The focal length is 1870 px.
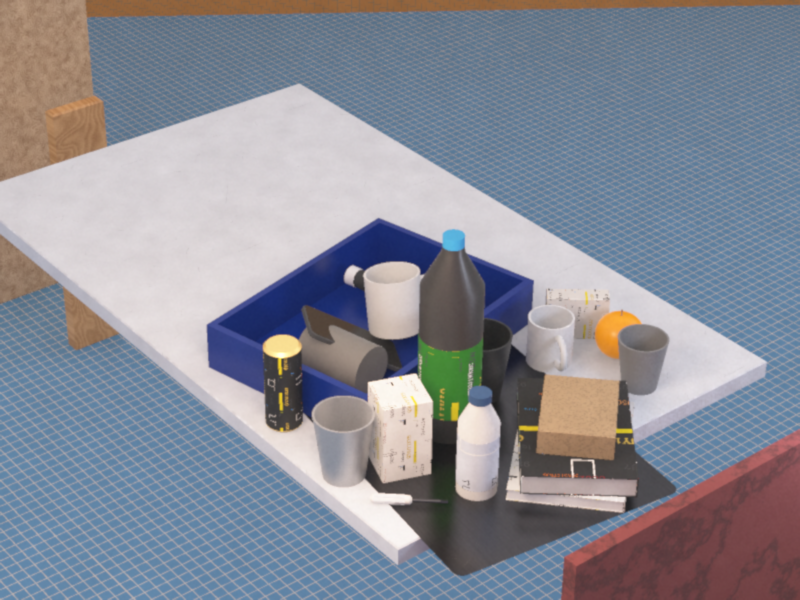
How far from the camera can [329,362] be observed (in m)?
2.675

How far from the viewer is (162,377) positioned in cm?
436.2

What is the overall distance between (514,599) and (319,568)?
0.401 m

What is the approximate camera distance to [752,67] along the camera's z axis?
5812mm

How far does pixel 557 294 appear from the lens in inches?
110.21

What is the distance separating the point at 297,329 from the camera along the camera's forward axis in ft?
9.304

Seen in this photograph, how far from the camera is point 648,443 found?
4167mm

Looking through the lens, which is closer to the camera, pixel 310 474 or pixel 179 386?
pixel 310 474

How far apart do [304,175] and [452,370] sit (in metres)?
0.816

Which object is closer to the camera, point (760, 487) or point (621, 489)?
point (760, 487)

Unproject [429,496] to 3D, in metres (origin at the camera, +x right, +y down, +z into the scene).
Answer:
(0.039, 0.263, 2.503)

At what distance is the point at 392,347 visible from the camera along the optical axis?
2.774m

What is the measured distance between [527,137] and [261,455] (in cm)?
166.2

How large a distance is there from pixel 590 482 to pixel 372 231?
67.0cm

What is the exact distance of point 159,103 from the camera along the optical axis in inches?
218.82

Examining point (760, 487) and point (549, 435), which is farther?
point (549, 435)

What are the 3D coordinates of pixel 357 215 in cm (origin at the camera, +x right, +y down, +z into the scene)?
(-7.1, -14.1, 313.6)
